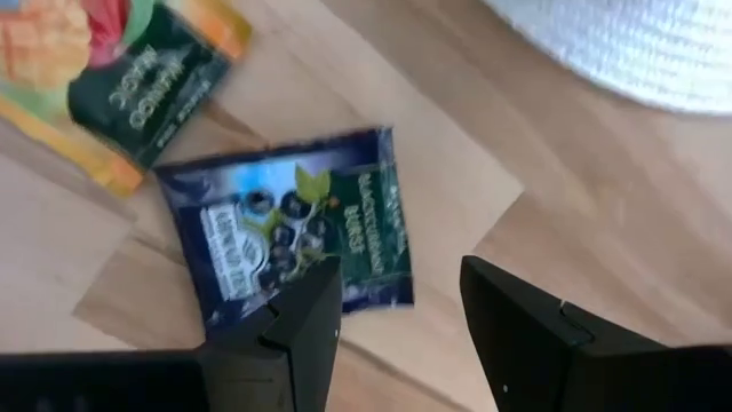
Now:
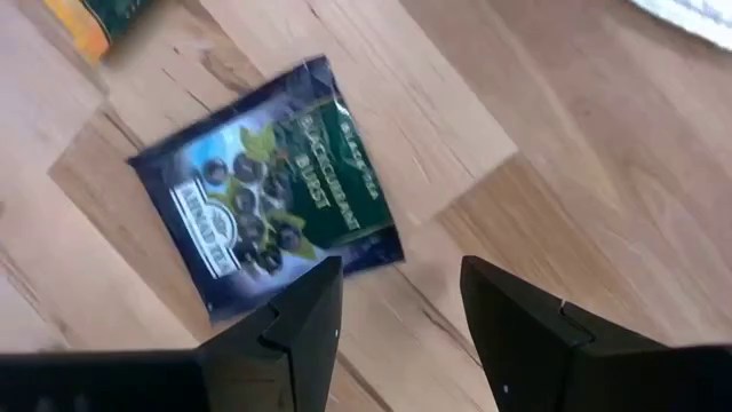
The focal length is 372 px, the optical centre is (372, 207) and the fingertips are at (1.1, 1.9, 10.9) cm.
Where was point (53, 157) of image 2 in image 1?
[76, 298]
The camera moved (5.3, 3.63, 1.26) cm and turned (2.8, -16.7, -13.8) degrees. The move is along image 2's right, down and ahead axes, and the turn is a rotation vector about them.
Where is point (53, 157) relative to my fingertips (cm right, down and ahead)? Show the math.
In image 1: (76, 298)
Lens distortion: small
Corrected for the turn = (76, 298) rotated by (-2.8, 16.7, 13.8) degrees = (209, 250)
Parallax in x = 209 − 53 = 156 px
Pixels from centre = 209 − 372 = -163 px
Depth = (focal length × move right − pixels from centre × move ahead) / parallax = (372 × 5.3 − (-163) × 1.26) / 156 = (1971.6 − (-205.38)) / 156 = 2176.98 / 156 = 14.0 cm
Right of the camera ≈ -12.2 cm
Down from the camera ≈ -1.9 cm
Offset = (right, down, depth) − fingertips = (-12.2, -1.9, 14.0) − (1.1, 1.9, 10.9) = (-13.3, -3.8, 3.1) cm
Is that point where the fingertips would close? no
